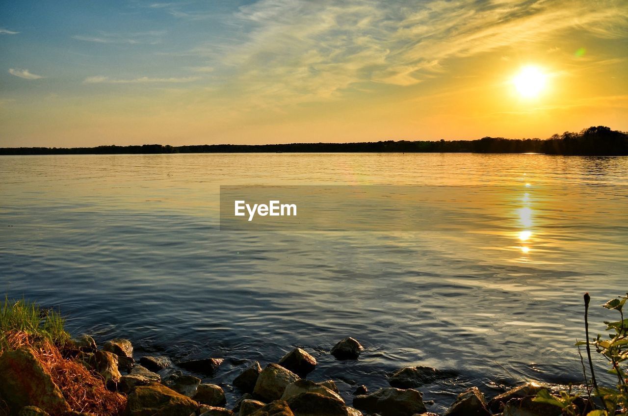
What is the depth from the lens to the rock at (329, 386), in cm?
836.7
